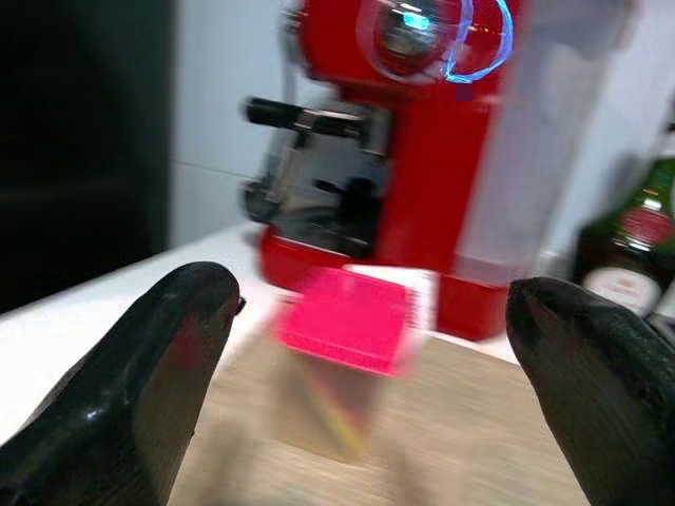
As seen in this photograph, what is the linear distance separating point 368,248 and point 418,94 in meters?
0.13

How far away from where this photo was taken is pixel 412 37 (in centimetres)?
30.3

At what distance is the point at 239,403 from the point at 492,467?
0.14 m

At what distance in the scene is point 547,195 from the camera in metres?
0.34

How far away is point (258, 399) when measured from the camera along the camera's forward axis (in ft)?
0.79

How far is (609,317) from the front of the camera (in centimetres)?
7.1

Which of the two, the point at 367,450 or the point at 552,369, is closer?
the point at 552,369

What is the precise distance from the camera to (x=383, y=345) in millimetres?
194

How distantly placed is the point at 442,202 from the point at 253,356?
18.3 centimetres

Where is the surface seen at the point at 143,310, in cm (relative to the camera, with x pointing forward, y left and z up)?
(7.1, 3.2, -1.0)

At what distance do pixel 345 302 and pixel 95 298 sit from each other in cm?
21.1

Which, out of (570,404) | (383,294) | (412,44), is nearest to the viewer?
(570,404)

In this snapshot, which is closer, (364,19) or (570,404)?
(570,404)

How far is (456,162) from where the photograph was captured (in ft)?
1.07

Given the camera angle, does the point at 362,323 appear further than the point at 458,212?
No

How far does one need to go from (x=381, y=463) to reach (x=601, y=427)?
16.3cm

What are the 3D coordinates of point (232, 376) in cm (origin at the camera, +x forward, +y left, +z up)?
(25.8, 6.4, -7.6)

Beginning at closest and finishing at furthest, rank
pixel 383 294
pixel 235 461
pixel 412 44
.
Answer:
pixel 235 461
pixel 383 294
pixel 412 44

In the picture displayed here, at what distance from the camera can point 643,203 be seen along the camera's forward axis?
1.307 ft

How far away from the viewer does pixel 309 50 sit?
0.34 m

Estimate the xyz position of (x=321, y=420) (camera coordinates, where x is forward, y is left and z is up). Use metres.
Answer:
(0.204, 0.008, -0.081)

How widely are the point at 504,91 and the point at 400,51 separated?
0.08 m

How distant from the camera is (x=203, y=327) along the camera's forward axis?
0.08m
